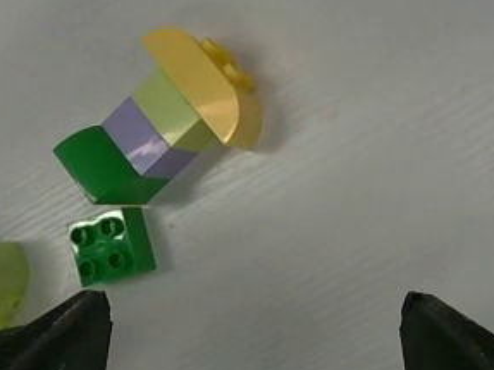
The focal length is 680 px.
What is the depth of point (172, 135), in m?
0.293
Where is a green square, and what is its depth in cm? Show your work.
Location: (111, 245)
Edges: (75, 255), (148, 237)
Size in pixels = sqrt((148 - 75)**2 + (255 - 237)**2) = 75 px
Actual size ~ 3.6 cm
Distance = focal length * actual size / size in pixels = 680 * 3.6 / 75 = 32.6 cm
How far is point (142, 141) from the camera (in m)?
0.296
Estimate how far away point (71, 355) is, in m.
0.123
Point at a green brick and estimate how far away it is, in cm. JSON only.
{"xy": [95, 162], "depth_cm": 29.3}
